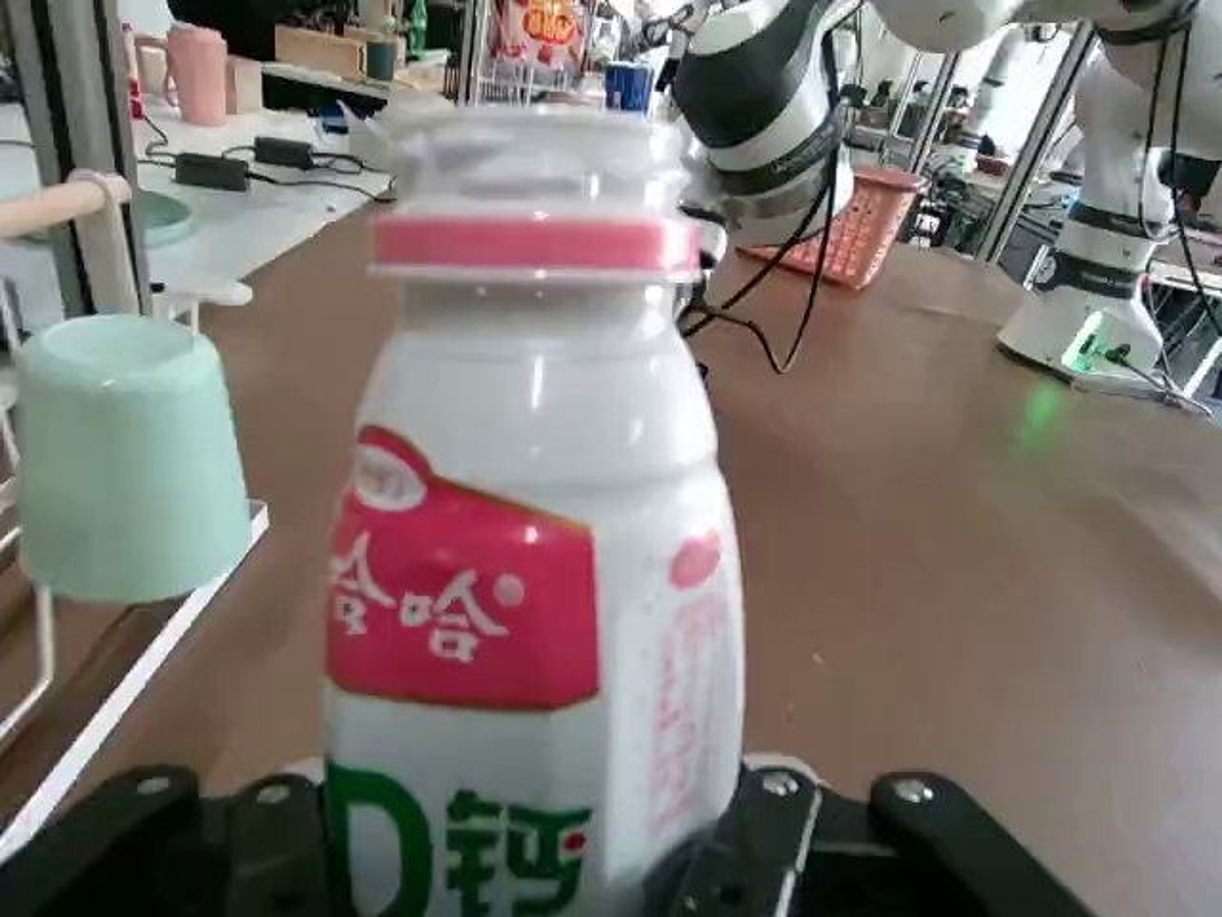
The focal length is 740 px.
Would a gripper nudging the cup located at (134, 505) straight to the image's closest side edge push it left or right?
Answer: Left.
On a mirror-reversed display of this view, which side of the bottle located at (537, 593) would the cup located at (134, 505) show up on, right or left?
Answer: Right.
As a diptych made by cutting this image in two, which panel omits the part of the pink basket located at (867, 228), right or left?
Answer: Left.
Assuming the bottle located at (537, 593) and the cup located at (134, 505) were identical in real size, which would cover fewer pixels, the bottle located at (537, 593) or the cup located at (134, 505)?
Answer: The cup.
